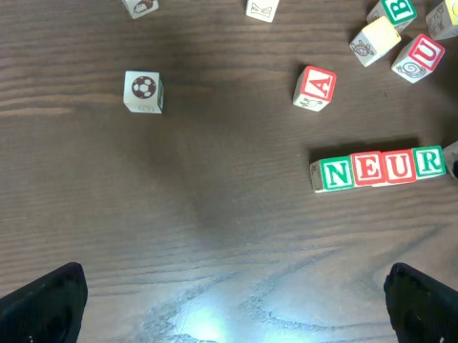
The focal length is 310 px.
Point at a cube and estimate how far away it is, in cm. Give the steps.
Position in the image: (378, 37)
Endpoints: (364, 27), (385, 54)
Size in the image = √((385 − 364)² + (54 − 27)²) = 34 px
Real size ≈ 3.3 cm
Depth = focal length × real size ÷ size in the image = 310 × 3.3 ÷ 34 = 30.1 cm
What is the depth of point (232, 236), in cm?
30.0
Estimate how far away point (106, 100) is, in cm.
30.5
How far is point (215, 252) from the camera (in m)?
0.30
